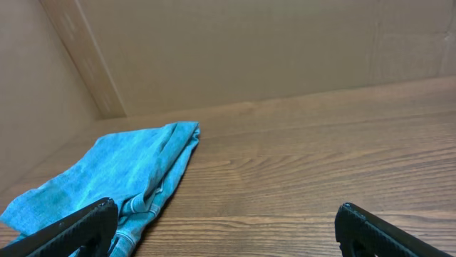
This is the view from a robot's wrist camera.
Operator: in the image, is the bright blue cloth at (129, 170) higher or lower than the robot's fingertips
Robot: higher
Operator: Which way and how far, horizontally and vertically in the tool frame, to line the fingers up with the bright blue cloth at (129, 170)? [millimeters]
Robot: 162 mm left; 154 mm down
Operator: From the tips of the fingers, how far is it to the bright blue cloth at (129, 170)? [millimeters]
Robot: 326 mm
